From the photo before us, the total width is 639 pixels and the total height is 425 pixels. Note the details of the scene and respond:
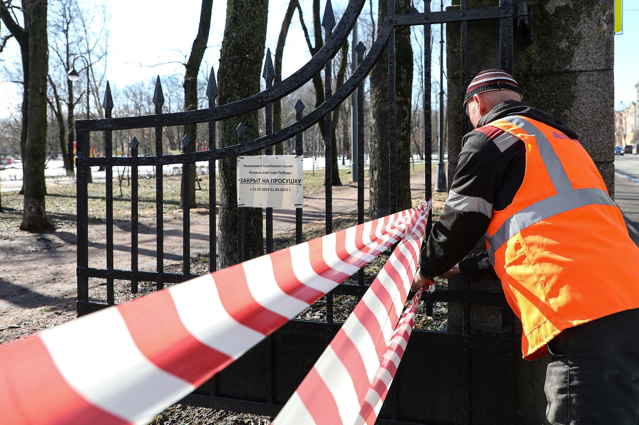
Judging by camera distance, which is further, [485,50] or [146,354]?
[485,50]

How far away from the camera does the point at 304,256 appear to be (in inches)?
51.2

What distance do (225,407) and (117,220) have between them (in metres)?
12.5

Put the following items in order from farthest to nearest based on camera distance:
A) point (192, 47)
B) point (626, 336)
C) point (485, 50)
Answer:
point (192, 47)
point (485, 50)
point (626, 336)

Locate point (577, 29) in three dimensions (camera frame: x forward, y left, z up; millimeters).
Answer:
(2805, -1482, 1054)

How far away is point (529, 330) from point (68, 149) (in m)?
32.2

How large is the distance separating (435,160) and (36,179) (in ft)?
133

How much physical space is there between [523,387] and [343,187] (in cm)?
2011

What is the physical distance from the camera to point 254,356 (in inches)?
132

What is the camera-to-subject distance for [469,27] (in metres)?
2.97

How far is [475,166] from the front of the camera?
203 cm

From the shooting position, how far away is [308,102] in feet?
199

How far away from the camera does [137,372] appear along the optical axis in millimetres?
678

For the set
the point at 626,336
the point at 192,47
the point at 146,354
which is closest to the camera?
the point at 146,354

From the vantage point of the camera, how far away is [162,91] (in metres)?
3.62

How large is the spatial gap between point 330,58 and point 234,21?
9.10 ft

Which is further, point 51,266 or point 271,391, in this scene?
point 51,266

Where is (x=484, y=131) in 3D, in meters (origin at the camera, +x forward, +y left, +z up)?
(2.07, -0.69, 0.34)

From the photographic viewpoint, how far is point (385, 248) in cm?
208

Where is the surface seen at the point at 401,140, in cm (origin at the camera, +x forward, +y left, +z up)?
(864, -140, 124)

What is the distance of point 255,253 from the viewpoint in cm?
533

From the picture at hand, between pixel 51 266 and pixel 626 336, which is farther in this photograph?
pixel 51 266

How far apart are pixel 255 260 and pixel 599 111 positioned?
8.38 feet
